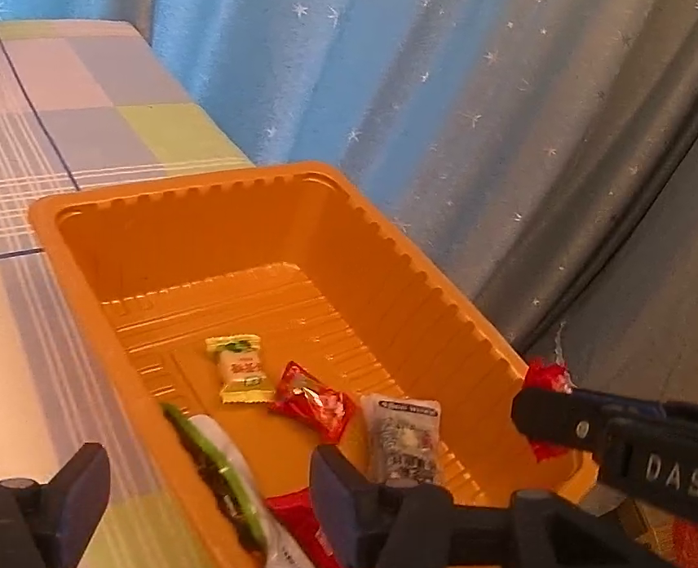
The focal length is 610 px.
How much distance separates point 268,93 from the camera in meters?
0.853

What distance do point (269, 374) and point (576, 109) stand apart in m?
0.831

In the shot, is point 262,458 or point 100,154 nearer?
point 262,458

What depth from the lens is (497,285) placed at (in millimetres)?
1409

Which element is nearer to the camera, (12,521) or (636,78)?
(12,521)

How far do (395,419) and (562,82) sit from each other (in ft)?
2.700

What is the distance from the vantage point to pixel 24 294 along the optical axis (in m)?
0.318

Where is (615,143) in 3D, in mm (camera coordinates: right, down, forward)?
(556, -283, 1145)

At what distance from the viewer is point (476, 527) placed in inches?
3.74

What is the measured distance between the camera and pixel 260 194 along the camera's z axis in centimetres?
38.6

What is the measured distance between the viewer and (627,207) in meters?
1.177

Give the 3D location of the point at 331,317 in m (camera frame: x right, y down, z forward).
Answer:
(-0.012, 0.022, 0.408)

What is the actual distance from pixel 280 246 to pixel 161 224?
99 mm

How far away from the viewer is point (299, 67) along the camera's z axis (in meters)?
0.821

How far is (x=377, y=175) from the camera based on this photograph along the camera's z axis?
109.0 cm

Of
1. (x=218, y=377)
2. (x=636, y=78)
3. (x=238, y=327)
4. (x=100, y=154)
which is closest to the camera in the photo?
(x=218, y=377)

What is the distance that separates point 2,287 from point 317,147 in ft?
2.385

